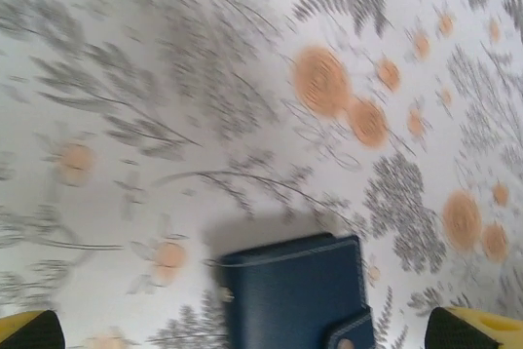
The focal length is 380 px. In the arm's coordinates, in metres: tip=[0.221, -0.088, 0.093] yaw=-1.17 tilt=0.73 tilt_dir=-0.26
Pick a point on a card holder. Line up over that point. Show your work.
Card holder: at (301, 328)
Spot straight below the gripper: (152, 284)
Offset right in the image ≈ 0.063 m
Offset up in the image ≈ -0.022 m
Image right, in the arm's axes = (cos(yaw), sin(yaw)) = (cos(-1.17), sin(-1.17)) = (0.390, -0.921)
Image up, in the arm's axes = (-sin(yaw), cos(yaw)) = (0.921, 0.390)
Move = offset right × image right + offset up × image up = 0.063 × (0.390, -0.921) + (-0.022) × (0.921, 0.390) = (0.004, -0.067) m
Goal = tip + move = (0.221, -0.088) + (0.004, -0.067) = (0.225, -0.155) m
Distance to move = √(0.004² + (-0.067)²) = 0.067 m
Lined up already (within 0.02 m)? 0.067 ≥ 0.02, so no
